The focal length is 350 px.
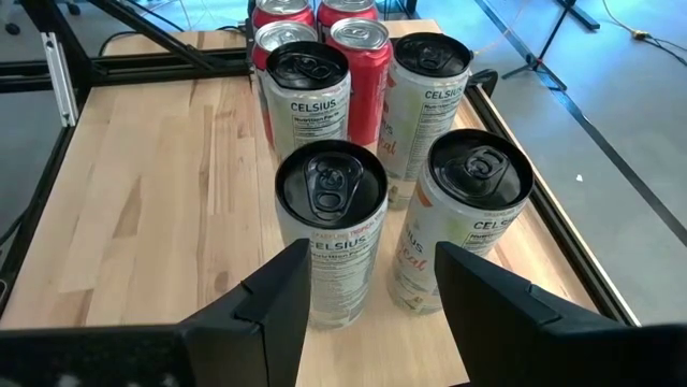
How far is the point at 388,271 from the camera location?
308 mm

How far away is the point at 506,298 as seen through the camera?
0.068 m

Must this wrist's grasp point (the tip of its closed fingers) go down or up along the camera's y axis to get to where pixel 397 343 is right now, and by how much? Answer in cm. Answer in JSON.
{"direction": "down", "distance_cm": 9.9}

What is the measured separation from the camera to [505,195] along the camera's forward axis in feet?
0.562

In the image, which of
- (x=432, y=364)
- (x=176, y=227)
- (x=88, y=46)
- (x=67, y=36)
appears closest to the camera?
(x=432, y=364)

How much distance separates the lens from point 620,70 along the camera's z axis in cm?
235.0

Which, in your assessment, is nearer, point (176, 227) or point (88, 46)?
point (176, 227)

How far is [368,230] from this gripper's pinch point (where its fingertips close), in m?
0.055

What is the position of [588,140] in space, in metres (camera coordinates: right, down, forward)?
(1.320, -0.293, 1.906)

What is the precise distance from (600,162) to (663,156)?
393mm

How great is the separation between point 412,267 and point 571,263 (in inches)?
14.68

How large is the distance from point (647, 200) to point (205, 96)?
6.580ft

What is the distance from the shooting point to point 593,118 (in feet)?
6.620

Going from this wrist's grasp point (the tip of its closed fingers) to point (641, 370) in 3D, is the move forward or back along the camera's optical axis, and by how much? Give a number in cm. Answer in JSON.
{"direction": "back", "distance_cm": 6.8}

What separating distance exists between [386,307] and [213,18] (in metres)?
2.582

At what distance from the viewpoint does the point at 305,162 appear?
175 mm

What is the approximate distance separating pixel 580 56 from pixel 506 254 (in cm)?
261.7

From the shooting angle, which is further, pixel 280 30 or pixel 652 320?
pixel 652 320

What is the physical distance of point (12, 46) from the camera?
2172 millimetres

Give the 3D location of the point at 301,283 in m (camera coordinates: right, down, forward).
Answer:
(-0.012, 0.022, 0.084)

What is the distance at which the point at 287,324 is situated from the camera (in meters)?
0.072

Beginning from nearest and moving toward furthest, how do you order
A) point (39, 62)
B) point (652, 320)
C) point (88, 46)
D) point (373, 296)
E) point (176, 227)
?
1. point (373, 296)
2. point (176, 227)
3. point (39, 62)
4. point (88, 46)
5. point (652, 320)

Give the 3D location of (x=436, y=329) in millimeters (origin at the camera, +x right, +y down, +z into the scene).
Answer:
(70, 110, 280)

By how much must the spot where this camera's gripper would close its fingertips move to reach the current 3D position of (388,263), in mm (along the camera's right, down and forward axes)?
(23, 45, 203)

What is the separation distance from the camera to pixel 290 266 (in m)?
0.083

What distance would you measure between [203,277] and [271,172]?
19.1 centimetres
